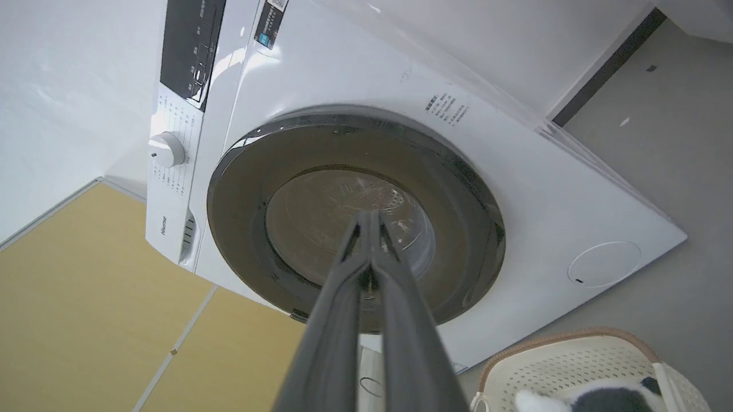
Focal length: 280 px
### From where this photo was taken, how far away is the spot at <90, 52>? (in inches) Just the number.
34.0

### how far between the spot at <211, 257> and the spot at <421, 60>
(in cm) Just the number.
55.1

